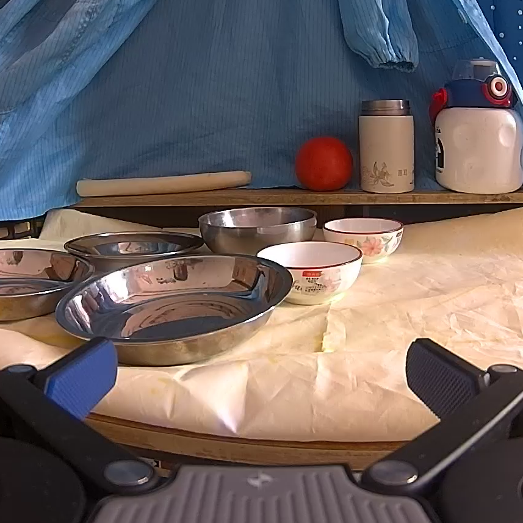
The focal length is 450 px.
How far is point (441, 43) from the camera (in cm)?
53.1
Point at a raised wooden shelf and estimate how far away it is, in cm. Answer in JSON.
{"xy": [317, 196], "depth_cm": 52.8}
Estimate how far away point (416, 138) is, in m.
0.543
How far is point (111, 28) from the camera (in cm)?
49.6
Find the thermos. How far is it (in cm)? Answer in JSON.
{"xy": [385, 147], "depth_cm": 49.5}
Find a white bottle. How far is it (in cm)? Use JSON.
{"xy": [479, 138], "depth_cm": 45.2}
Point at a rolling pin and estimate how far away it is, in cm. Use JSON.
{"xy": [165, 182], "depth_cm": 57.4}
